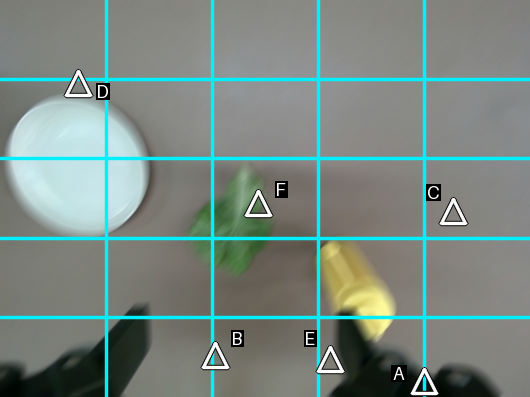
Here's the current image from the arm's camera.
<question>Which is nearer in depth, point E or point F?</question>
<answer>point F</answer>
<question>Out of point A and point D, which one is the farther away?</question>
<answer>point D</answer>
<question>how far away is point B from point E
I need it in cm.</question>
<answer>20</answer>
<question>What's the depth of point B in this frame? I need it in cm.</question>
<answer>56</answer>
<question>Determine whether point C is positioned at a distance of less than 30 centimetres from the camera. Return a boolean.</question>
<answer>false</answer>
